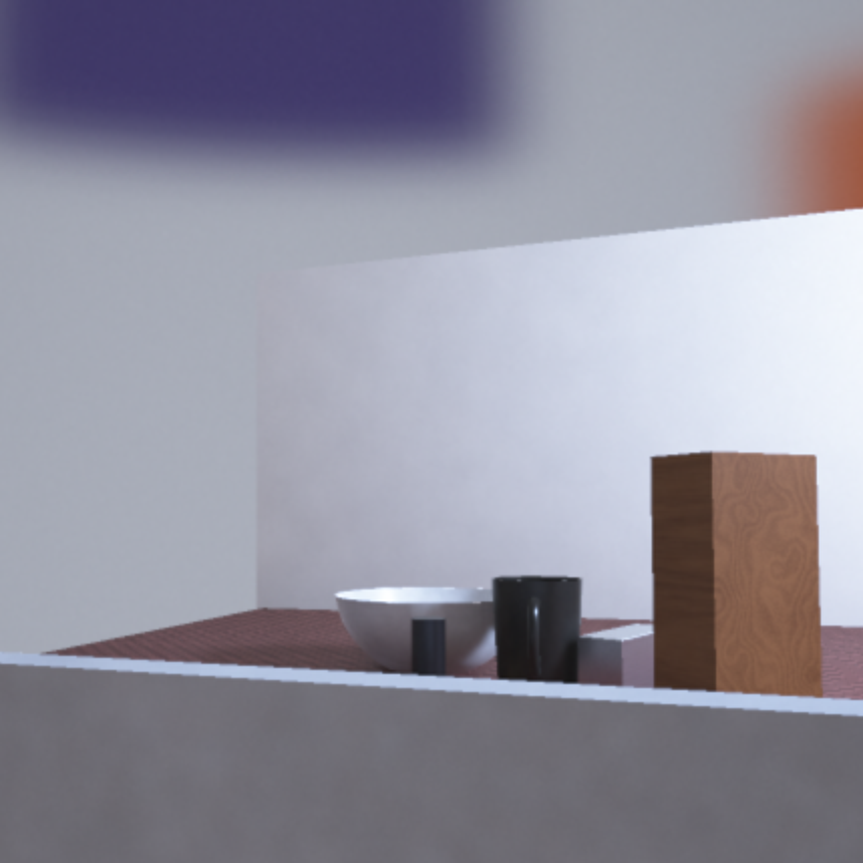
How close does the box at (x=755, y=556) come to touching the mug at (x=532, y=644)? 18cm
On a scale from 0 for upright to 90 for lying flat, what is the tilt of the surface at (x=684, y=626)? 0°
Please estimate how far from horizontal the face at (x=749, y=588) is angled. 90°
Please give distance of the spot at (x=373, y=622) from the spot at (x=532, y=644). 18cm
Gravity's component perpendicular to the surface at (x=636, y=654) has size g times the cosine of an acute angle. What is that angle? 90°
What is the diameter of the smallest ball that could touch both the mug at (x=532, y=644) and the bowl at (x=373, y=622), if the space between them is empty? 2cm
